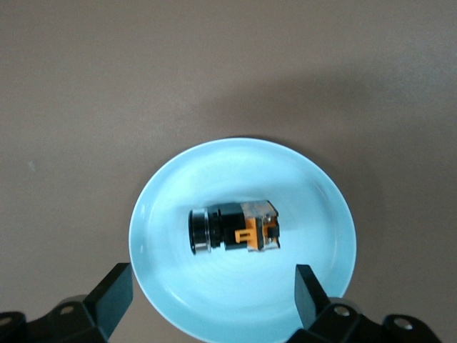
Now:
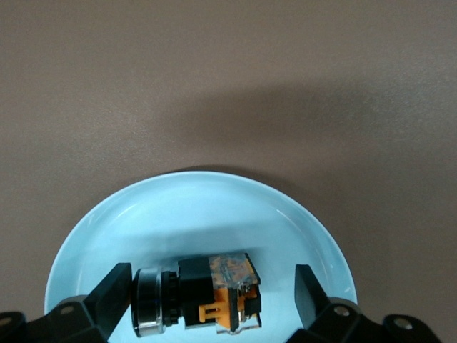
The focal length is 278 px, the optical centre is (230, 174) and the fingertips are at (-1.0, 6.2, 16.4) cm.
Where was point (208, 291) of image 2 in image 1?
[241, 221]
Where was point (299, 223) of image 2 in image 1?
[311, 176]
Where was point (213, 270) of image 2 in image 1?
[244, 209]
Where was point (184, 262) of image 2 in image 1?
[223, 205]
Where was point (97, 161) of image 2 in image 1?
[158, 136]
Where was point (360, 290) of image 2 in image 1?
[359, 227]
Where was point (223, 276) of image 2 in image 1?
[251, 212]
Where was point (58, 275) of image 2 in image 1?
[137, 217]
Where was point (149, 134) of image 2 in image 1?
[195, 114]
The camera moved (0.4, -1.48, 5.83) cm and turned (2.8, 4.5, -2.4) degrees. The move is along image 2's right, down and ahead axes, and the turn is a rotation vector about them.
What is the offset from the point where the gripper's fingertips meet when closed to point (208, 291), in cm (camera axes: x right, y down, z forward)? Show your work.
Same point in image 1: (241, 221)
Lens distortion: small
With the camera's turn undone = (241, 221) rotated by (-2.8, -4.5, 2.4) degrees = (217, 235)
Parallax in y = 235 - 291 = -56 px
Pixels from centre = 235 - 174 = 61 px
Depth = (focal length * move down - pixels from centre * move ahead) / parallax = (278 * (-1.48) - 61 * 5.83) / (-56) = (-411.44 - 355.63) / (-56) = -767.07 / (-56) = 13.7 cm
Right of the camera = (x - centre x) * depth / focal length = (208 - 230) * 13.7 / 278 = -1.1 cm
Down from the camera = (y - centre y) * depth / focal length = (291 - 174) * 13.7 / 278 = 5.8 cm
Offset = (right, down, depth) - fingertips = (-1.1, 5.8, 13.7) - (-1.0, 6.2, 16.4) = (-0.1, -0.4, -2.7) cm
Would closing now pinch that exact spot? maybe
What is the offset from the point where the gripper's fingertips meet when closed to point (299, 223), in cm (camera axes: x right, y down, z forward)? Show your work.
Same point in image 1: (311, 176)
Lens distortion: small
With the camera's turn undone = (311, 176) rotated by (-2.8, -4.5, 2.4) degrees = (287, 192)
Parallax in y = 192 - 223 = -31 px
Pixels from centre = 192 - 174 = 18 px
Depth = (focal length * move down - pixels from centre * move ahead) / parallax = (278 * (-1.48) - 18 * 5.83) / (-31) = (-411.44 - 104.94) / (-31) = -516.38 / (-31) = 16.7 cm
Right of the camera = (x - centre x) * depth / focal length = (299 - 230) * 16.7 / 278 = 4.1 cm
Down from the camera = (y - centre y) * depth / focal length = (223 - 174) * 16.7 / 278 = 2.9 cm
Offset = (right, down, depth) - fingertips = (4.1, 2.9, 16.7) - (-1.0, 6.2, 16.4) = (5.1, -3.3, 0.3) cm
Would closing now pinch that exact spot? no
